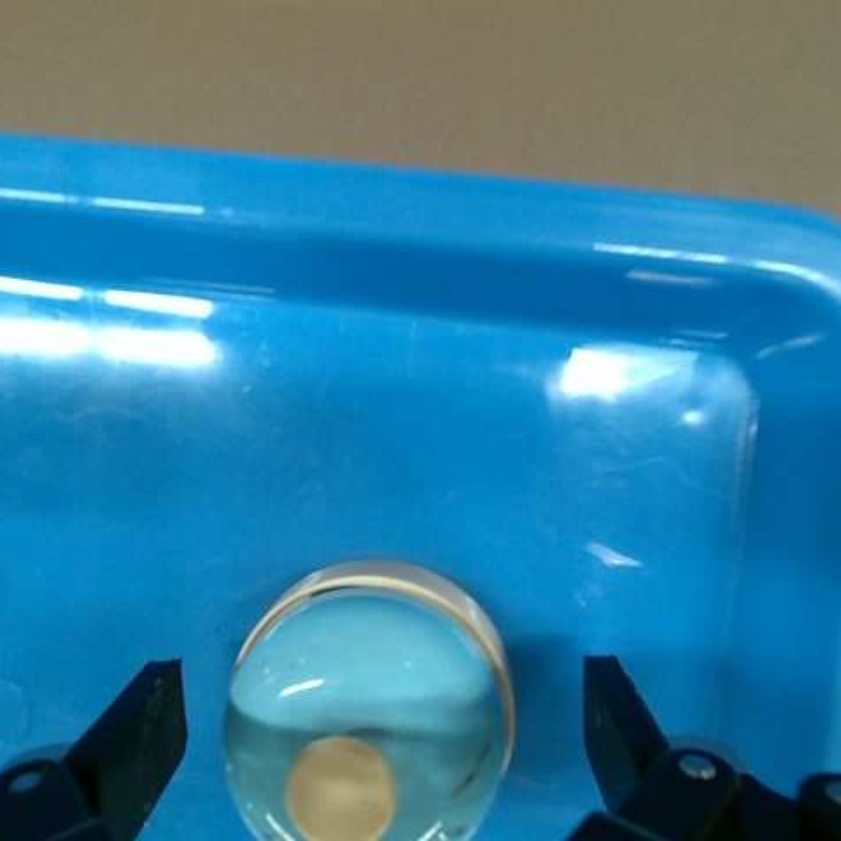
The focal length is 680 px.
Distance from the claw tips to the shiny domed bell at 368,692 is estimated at 4 cm.
